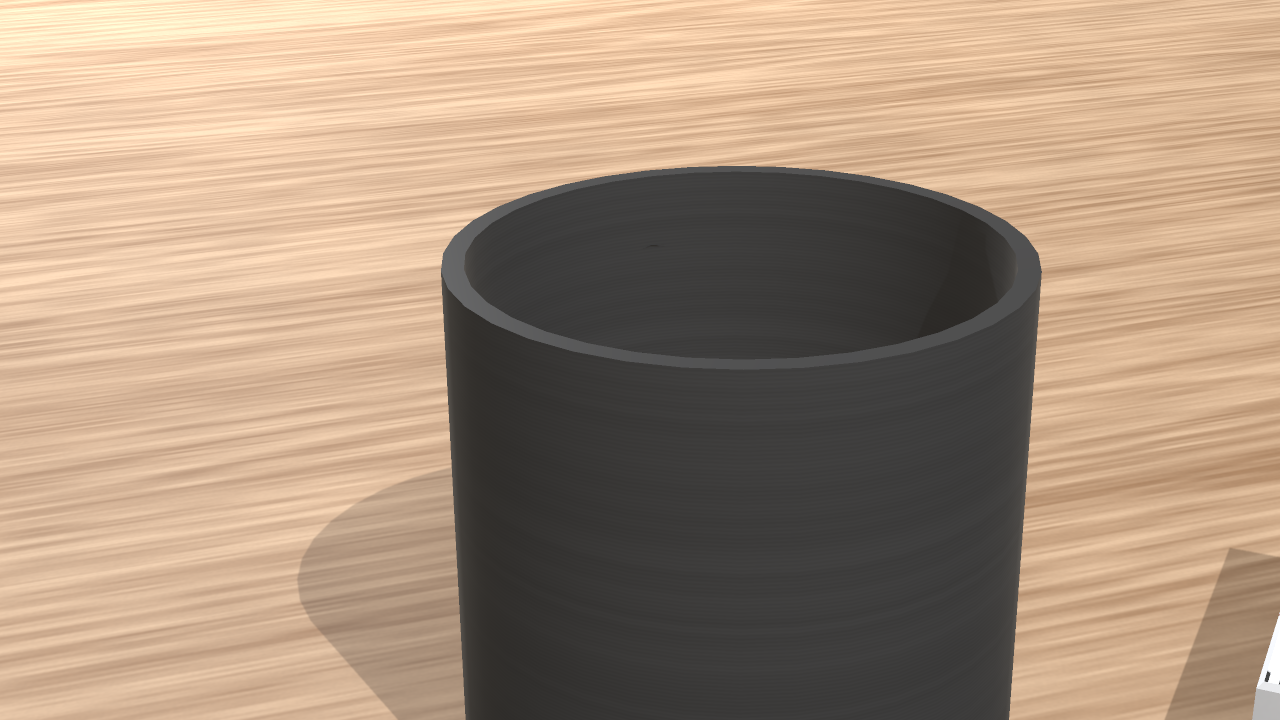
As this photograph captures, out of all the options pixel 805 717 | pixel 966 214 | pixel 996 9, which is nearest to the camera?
pixel 805 717

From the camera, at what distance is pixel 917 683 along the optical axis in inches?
9.64

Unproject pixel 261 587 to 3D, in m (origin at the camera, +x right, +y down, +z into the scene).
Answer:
(-0.065, 0.039, 0.334)

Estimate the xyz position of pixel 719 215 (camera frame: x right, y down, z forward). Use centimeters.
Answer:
(1.2, -2.2, 29.4)

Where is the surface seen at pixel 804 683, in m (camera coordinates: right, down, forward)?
(0.020, 0.040, 0.238)

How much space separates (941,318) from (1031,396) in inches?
1.21

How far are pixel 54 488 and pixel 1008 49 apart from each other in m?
0.42

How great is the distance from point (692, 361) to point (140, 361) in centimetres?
23.6

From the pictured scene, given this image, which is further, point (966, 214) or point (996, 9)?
point (996, 9)

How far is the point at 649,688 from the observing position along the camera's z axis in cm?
24.0

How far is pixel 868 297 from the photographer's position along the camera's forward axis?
0.29 meters

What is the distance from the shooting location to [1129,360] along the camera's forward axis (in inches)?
16.62

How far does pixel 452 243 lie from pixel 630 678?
0.07 metres

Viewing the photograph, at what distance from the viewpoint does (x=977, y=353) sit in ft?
0.76

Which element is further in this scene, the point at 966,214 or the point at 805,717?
the point at 966,214

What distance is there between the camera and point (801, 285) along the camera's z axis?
0.30 m

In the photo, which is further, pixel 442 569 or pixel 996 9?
pixel 996 9

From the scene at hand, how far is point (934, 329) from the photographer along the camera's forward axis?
0.933 feet

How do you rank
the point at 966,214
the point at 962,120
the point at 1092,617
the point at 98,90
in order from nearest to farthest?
the point at 966,214
the point at 1092,617
the point at 962,120
the point at 98,90

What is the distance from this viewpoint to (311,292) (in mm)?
467

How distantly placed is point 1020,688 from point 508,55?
427 millimetres

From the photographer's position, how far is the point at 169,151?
22.78 inches

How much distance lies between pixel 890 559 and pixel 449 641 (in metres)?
0.10
